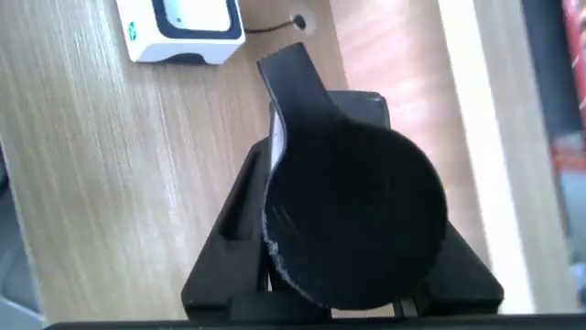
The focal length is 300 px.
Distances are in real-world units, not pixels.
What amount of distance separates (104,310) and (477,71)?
371 mm

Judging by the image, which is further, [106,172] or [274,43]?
[274,43]

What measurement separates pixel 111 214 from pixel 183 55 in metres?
0.174

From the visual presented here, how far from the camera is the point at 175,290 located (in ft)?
0.987

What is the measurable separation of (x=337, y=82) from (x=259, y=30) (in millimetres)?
156

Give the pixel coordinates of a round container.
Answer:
(356, 215)

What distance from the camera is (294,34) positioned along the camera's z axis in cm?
45.6

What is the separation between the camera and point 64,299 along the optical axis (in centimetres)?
24.4

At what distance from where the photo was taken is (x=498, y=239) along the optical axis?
0.806 feet

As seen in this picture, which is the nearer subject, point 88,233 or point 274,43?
point 88,233

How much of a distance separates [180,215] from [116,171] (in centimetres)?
7.5

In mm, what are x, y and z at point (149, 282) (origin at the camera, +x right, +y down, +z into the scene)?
(-138, 115, 286)

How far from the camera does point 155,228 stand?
0.294 metres

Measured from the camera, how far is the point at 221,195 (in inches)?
13.57

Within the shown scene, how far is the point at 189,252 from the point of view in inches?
12.36

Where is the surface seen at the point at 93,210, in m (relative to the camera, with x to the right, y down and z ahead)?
(-0.176, 0.042, 0.263)

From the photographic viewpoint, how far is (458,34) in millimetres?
236
